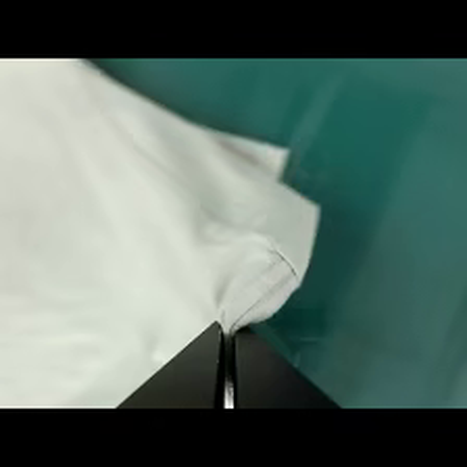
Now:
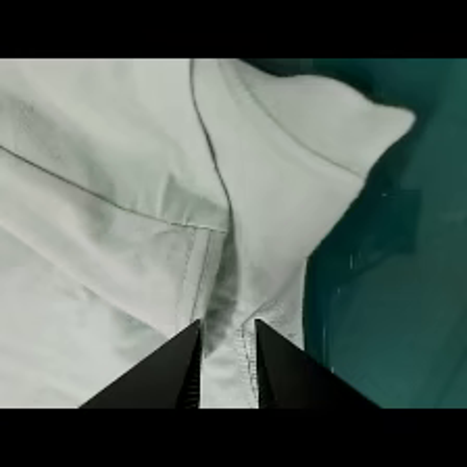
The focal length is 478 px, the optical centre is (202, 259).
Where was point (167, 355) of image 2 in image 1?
on the gripper
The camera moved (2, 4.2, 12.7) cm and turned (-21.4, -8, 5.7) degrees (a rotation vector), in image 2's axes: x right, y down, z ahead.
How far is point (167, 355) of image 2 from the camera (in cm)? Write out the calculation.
In image 1: it moves with the camera, so can't triangulate
Estimated depth ≈ 13.4 cm
